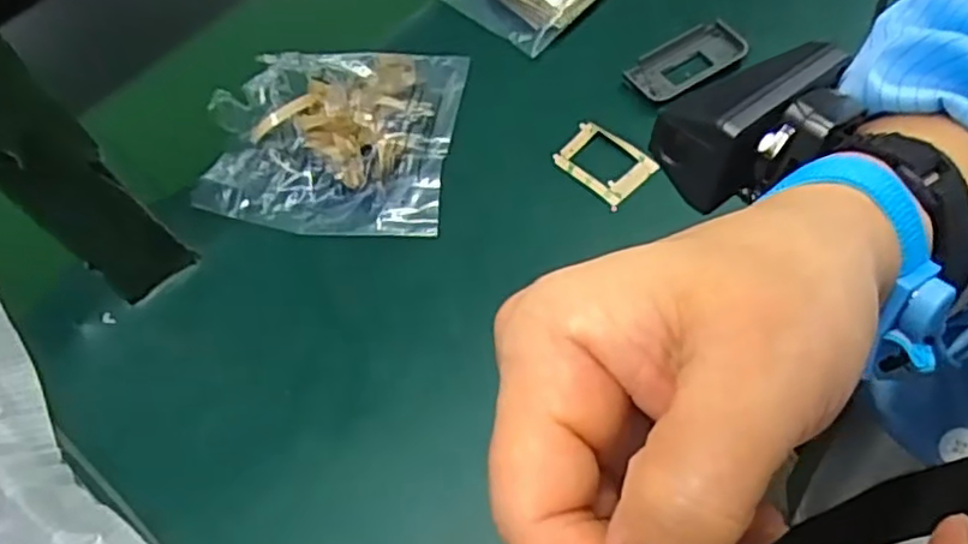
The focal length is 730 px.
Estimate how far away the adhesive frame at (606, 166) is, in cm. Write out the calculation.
Edges: (575, 130), (644, 186)
Actual size ≈ 5.3 cm
Apparent size = sqrt((644 - 575)^2 + (186 - 130)^2) = 89 px
Distance from the camera = focal length * actual size / apparent size = 730 * 5.3 / 89 = 43.5 cm
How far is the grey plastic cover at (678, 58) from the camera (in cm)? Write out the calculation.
Edges: (632, 90), (739, 34)
Actual size ≈ 7.6 cm
Apparent size = sqrt((739 - 632)^2 + (90 - 34)^2) = 121 px
Distance from the camera = focal length * actual size / apparent size = 730 * 7.6 / 121 = 45.9 cm
